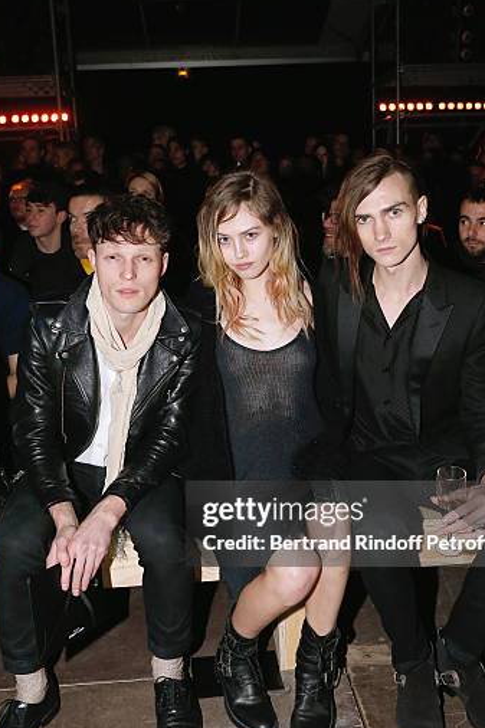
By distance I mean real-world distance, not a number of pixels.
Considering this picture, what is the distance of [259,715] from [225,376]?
104 cm

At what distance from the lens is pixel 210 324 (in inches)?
105

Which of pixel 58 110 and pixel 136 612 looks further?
pixel 58 110

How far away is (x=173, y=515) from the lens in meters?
2.42

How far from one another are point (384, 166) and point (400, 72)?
7225 millimetres

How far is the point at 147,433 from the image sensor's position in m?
2.60

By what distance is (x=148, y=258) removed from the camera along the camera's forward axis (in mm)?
2512

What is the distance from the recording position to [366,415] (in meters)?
2.64

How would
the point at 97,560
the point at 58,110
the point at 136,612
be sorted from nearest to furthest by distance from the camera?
1. the point at 97,560
2. the point at 136,612
3. the point at 58,110

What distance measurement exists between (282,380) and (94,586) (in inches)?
34.9

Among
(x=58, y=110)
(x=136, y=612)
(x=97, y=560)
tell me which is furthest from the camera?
(x=58, y=110)

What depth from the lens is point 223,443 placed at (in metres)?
2.57

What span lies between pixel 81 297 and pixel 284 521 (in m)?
0.96

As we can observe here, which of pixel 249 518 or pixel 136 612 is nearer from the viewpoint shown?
pixel 249 518

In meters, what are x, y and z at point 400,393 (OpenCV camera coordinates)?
(0.51, 0.09, 2.57)

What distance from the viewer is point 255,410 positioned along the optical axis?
8.42ft

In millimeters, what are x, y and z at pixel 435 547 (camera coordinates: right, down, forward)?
(622, 592, 2580)

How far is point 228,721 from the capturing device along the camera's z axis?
2.46 meters

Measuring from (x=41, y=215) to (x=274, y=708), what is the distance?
3.01m

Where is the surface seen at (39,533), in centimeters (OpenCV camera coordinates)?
(-59, 49, 233)

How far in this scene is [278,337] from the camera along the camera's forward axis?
8.58 ft

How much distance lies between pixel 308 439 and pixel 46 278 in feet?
7.96

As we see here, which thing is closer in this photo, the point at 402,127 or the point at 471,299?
the point at 471,299
